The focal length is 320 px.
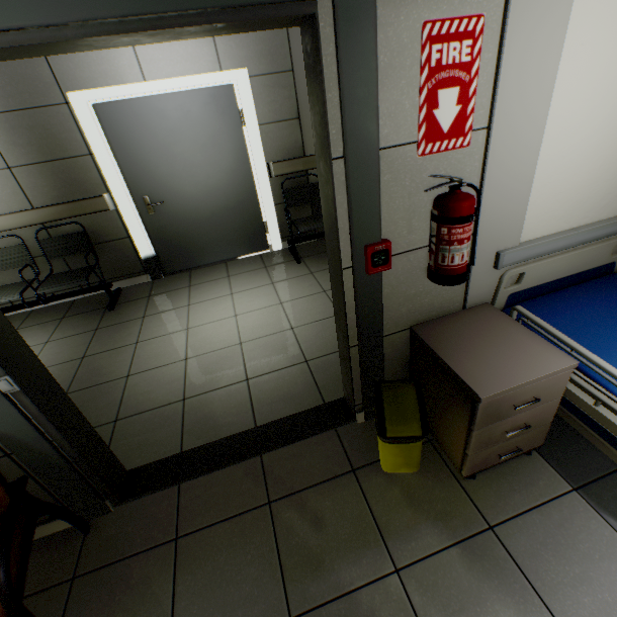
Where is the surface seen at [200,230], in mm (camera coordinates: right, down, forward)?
(-1442, -1051, 4348)

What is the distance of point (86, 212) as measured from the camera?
386cm

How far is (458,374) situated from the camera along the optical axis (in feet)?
4.80

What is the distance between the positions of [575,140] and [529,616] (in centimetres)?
210

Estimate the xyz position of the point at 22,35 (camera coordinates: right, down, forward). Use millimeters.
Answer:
(-780, -745, 885)

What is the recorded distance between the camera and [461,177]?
147 centimetres

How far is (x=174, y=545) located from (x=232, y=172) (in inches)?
150

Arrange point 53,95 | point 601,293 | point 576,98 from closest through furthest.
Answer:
1. point 576,98
2. point 601,293
3. point 53,95

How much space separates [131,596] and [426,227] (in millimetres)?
2233

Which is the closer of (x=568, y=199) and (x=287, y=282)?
(x=568, y=199)

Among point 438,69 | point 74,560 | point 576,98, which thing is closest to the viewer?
point 438,69

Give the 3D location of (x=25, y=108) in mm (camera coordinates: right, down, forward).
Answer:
(-2866, -2027, 3299)

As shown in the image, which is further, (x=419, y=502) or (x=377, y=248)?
(x=419, y=502)

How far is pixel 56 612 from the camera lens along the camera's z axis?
1.54 metres

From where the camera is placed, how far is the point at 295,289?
3.73 meters

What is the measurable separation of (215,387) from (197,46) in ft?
11.6

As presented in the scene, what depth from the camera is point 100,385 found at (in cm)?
282

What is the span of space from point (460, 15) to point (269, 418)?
2302mm

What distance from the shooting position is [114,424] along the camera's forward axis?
244 cm

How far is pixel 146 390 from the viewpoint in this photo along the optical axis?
2689 mm

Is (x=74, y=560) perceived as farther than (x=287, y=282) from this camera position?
No

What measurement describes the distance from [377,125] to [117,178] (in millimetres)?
3659

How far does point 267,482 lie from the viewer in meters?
1.90
